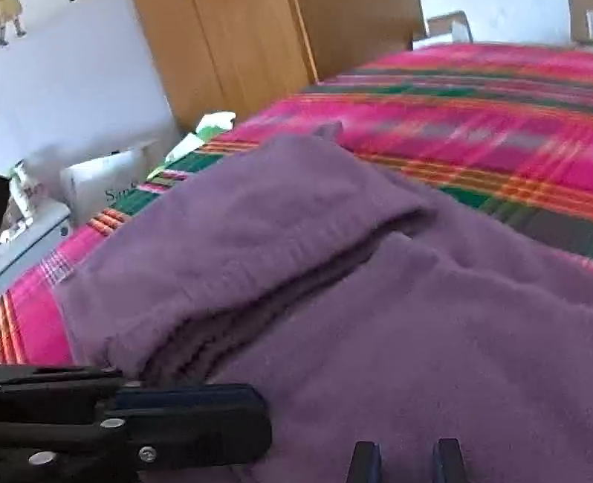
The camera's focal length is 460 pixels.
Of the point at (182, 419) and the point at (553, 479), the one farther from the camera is the point at (182, 419).
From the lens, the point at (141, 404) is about 12.8 centimeters away.
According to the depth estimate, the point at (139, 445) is 11.3 centimeters from the camera.
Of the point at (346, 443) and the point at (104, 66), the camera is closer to the point at (346, 443).
